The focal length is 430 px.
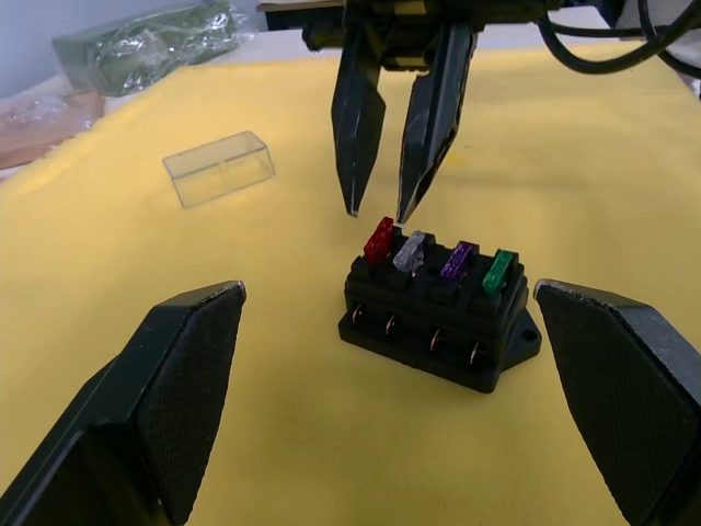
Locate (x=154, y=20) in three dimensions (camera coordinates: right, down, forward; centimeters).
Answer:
(-25.9, -31.8, 55.9)

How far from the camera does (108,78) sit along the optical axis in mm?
527

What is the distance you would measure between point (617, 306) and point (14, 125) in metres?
0.558

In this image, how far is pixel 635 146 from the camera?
0.854 feet

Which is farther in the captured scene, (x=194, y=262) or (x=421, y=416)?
(x=194, y=262)

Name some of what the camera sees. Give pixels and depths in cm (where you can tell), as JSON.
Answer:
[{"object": "black fuse box", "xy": [439, 317], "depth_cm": 15.2}, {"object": "clear cover", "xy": [219, 168]}]

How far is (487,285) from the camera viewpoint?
148mm

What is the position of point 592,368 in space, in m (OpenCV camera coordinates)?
(0.044, 0.019, 0.079)

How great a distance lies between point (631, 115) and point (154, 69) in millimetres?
546

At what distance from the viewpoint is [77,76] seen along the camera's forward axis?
1.806 ft

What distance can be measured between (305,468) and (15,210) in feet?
1.012

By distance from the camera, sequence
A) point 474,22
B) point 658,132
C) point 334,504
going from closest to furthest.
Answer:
point 334,504
point 474,22
point 658,132

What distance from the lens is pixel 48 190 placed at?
33.2cm

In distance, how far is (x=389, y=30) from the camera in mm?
172

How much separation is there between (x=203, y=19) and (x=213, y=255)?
0.518 metres

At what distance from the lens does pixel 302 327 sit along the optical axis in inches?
7.32

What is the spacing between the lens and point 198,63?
2.007 ft

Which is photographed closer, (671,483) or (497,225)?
(671,483)
